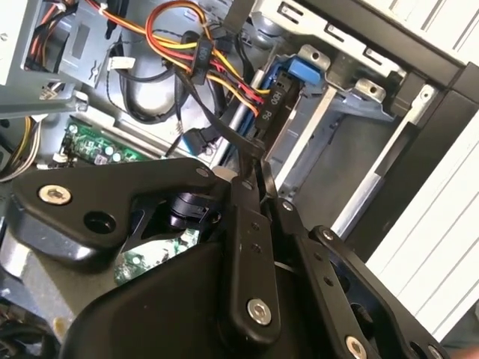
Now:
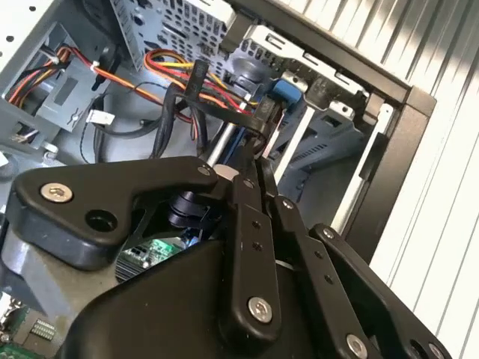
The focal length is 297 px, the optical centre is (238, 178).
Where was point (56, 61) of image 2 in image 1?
[63, 8]
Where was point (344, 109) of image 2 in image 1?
[373, 90]
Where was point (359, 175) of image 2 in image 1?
[375, 171]
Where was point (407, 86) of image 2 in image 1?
[460, 63]
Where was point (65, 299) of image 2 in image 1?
on the gripper
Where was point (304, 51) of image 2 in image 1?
[327, 24]
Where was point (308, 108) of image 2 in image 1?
[330, 87]
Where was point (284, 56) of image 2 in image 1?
[301, 32]
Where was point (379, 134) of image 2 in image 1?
[408, 124]
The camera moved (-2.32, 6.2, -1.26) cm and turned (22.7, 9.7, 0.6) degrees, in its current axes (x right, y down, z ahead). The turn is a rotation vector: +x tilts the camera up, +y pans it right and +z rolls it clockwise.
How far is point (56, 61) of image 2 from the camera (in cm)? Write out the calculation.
Same point in image 1: (63, 8)
Lens distortion: small
With the camera's turn undone = (63, 8) rotated by (-22.7, -9.7, -0.6) degrees = (17, 133)
Shift in y = 133 - 61 = 72 px
Pixels from centre = 133 - 178 = -45 px
Depth = (focal length * move down - pixels from centre * move ahead) / shift = (297 * 6.2 - (-45) * (-1.26)) / 72 = (1841.4 - 56.7) / 72 = 1784.7 / 72 = 24.8 cm
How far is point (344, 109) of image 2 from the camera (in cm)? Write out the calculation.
Same point in image 1: (373, 90)
Lens distortion: small
With the camera's turn undone = (373, 90) rotated by (-22.7, -9.7, -0.6) degrees = (312, 211)
Shift in y = 211 - 109 = 102 px
Pixels from centre = 211 - 178 = 33 px
Depth = (focal length * move down - pixels from centre * move ahead) / shift = (297 * 6.2 - 33 * (-1.26)) / 102 = (1841.4 - (-41.58)) / 102 = 1882.98 / 102 = 18.5 cm
